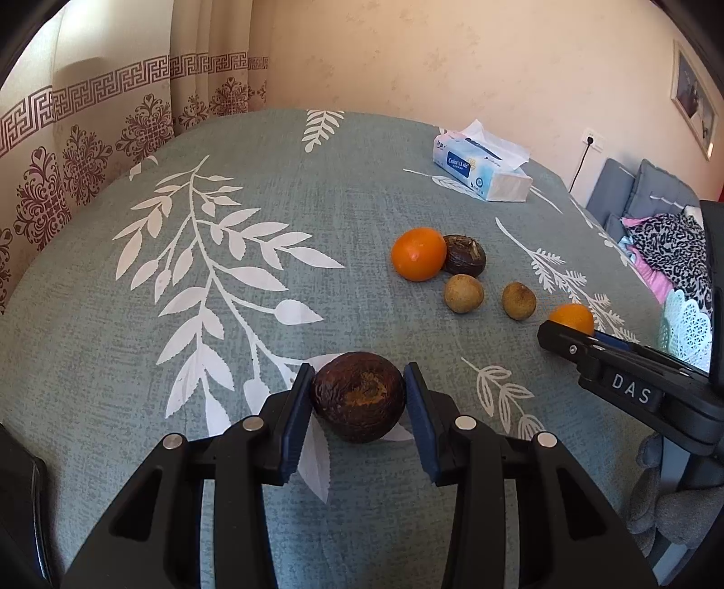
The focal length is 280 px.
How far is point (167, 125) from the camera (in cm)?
34.7
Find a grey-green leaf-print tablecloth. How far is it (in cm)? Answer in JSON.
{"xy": [181, 317], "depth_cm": 14.7}
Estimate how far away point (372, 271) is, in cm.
19.7
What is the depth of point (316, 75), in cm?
77.2
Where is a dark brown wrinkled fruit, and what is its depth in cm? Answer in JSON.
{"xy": [358, 398], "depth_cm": 9.9}
